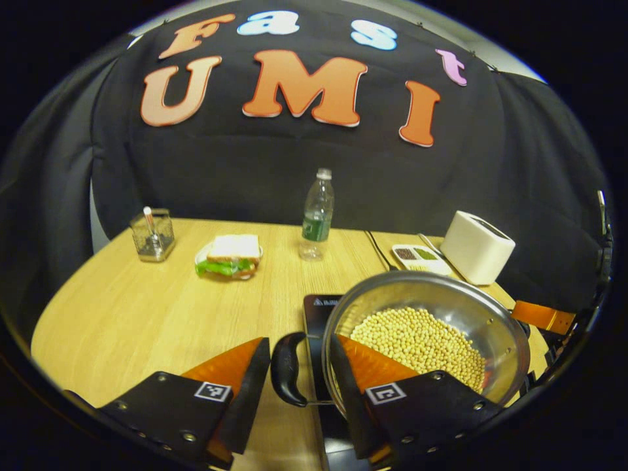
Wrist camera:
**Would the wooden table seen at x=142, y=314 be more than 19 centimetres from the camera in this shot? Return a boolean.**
true

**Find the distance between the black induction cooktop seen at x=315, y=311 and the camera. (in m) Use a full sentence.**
Relative to the camera, the black induction cooktop seen at x=315, y=311 sits at a depth of 0.275 metres.

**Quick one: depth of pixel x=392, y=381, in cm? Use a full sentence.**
Seen from the camera, pixel x=392, y=381 lies at a depth of 7.4 centimetres.

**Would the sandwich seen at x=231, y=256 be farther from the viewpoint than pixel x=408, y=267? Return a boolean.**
false

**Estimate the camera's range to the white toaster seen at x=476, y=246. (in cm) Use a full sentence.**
The depth of the white toaster seen at x=476, y=246 is 41.1 centimetres.

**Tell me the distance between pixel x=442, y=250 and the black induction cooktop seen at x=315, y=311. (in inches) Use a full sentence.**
Pixel x=442, y=250 and the black induction cooktop seen at x=315, y=311 are 19.4 inches apart.

